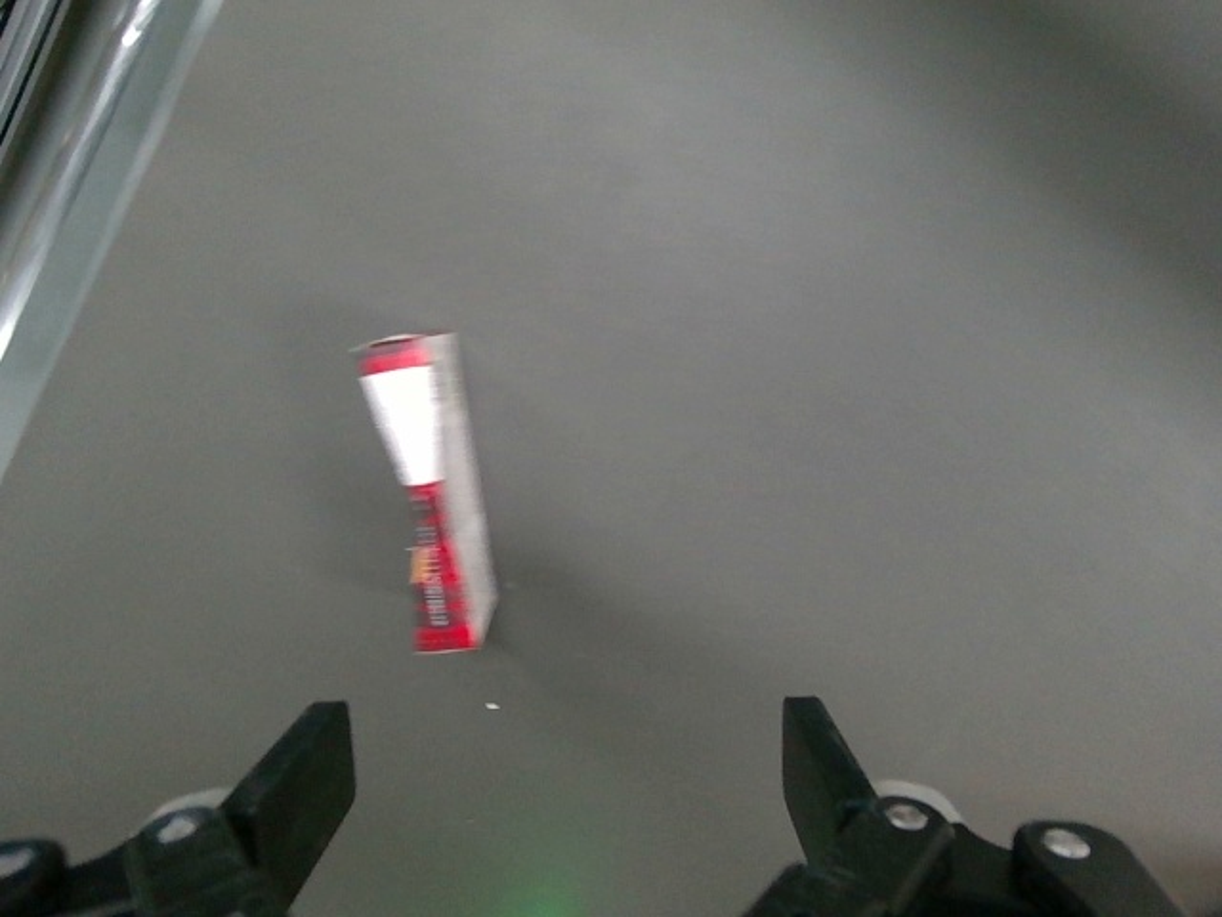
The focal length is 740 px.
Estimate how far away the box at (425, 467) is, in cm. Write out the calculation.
Physical span ≈ 21.4 cm
Edges: (404, 334), (456, 651)
Apparent span = √((456 − 404)² + (651 − 334)²) = 321 px
Depth = focal length × physical span / apparent span = 740 × 21.4 / 321 = 49.3 cm
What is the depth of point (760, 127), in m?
0.53
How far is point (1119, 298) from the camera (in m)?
0.56
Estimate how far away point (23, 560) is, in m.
0.60
